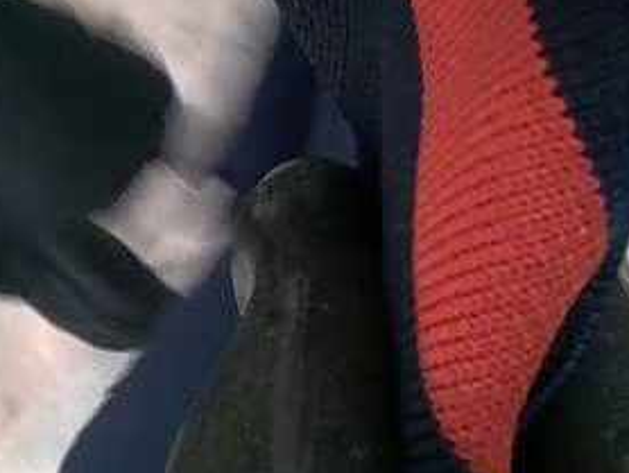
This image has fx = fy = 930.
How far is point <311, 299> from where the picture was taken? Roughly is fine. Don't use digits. Seven centimetres
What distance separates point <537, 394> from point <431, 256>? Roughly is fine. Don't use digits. One centimetre
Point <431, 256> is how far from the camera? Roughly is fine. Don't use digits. Six centimetres
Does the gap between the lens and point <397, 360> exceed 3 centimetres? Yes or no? Yes
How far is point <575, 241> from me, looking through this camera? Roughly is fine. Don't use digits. Five centimetres
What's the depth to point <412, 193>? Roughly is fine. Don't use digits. Six centimetres
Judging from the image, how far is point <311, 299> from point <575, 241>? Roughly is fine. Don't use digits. Two centimetres
